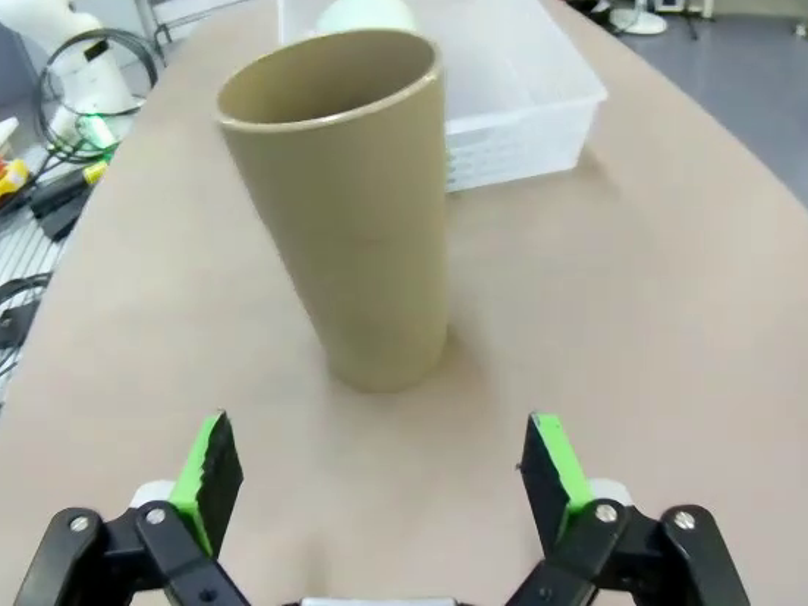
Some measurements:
From the image, the width of the brown cup is estimated at 7.1cm.
In this photo, of the basket and the brown cup, the one closer to the camera is the brown cup.
